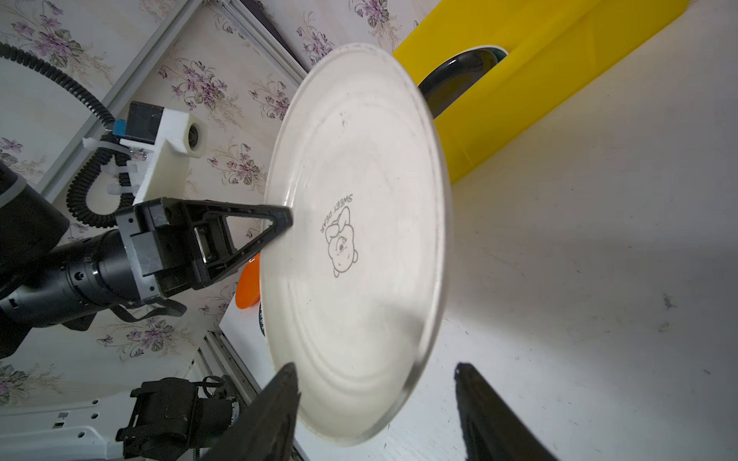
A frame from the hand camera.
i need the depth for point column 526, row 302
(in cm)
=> 24.2 cm.
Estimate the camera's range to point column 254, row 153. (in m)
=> 0.755 m.
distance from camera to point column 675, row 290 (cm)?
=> 18.5 cm.
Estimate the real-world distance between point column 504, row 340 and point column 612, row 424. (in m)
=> 0.081 m.
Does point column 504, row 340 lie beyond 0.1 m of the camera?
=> Yep.
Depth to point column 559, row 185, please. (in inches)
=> 10.5 in.
